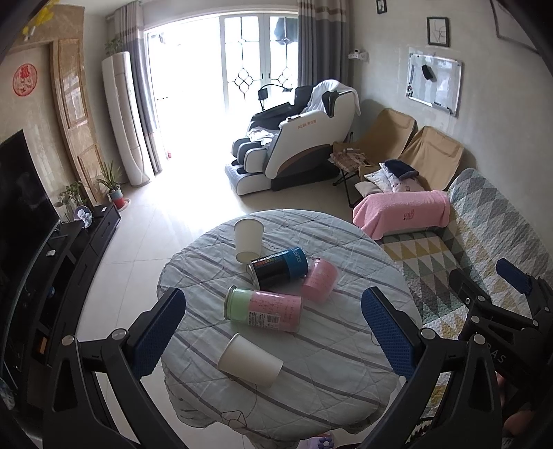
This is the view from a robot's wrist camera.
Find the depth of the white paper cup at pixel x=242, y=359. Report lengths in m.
About 0.268 meters from the camera.
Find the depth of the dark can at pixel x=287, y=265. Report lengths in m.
About 0.413 meters from the camera.
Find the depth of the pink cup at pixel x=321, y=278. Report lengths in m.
About 0.388 meters from the camera.
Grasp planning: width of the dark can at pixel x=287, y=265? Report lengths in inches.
Approximately 2.3 inches.
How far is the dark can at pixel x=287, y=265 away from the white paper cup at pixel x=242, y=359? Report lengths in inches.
Straight line: 7.9 inches.
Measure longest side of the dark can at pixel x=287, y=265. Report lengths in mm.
Estimated 116 millimeters.
